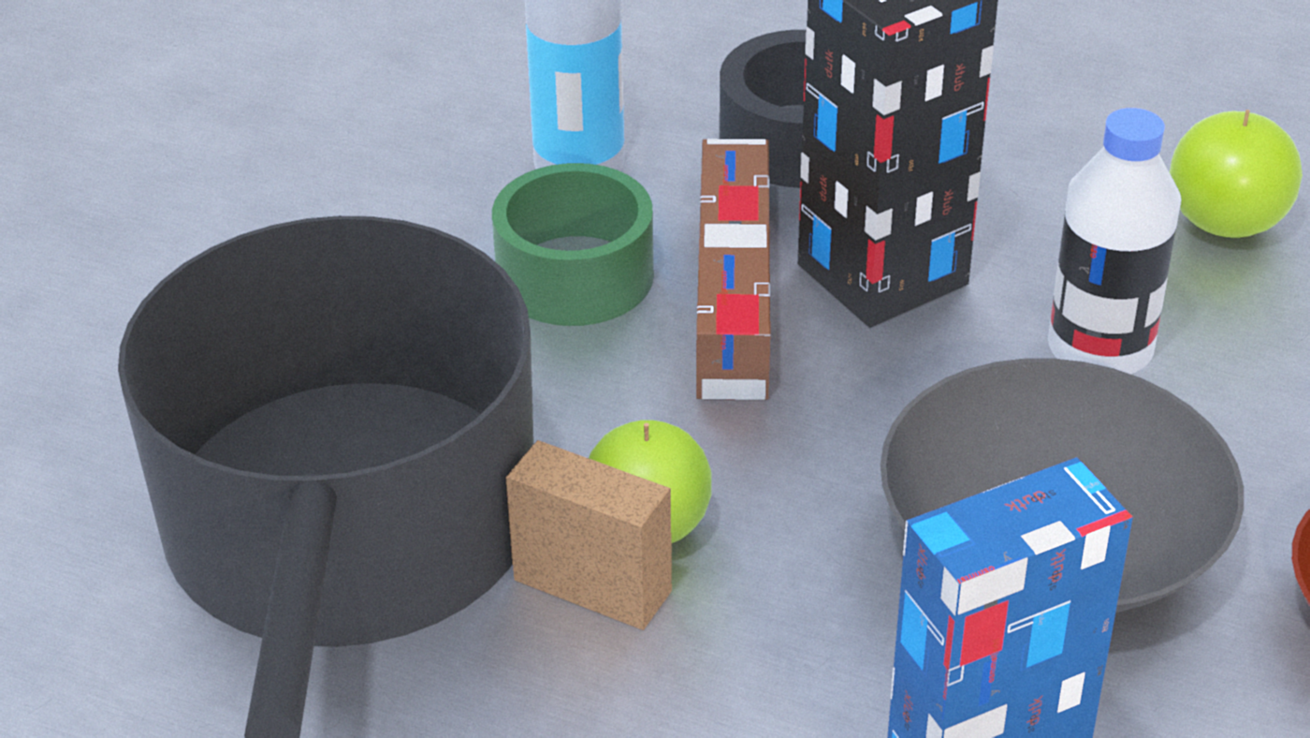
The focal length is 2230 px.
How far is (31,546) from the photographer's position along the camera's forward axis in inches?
44.97

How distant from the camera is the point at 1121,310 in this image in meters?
1.201

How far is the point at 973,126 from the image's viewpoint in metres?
1.216

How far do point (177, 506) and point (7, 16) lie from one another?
0.602 metres

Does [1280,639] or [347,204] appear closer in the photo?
[1280,639]

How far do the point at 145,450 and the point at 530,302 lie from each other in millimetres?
282

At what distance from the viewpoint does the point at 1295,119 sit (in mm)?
1418

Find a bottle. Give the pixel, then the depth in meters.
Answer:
(1115, 248), 1.174 meters

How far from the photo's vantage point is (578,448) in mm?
1194

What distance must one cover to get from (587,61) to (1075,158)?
31.6 cm

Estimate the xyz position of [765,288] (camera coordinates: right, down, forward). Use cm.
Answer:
(6.1, -4.4, 121.8)

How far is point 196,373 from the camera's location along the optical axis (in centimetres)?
116.7

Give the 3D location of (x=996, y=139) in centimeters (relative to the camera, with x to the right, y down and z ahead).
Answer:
(21.5, -14.5, 140.6)

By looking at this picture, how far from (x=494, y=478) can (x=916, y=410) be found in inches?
9.08

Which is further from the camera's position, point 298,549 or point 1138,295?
point 1138,295

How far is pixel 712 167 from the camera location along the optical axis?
4.281 ft

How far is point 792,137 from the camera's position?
1345 mm

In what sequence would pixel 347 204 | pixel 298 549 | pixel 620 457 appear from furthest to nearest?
pixel 347 204
pixel 620 457
pixel 298 549
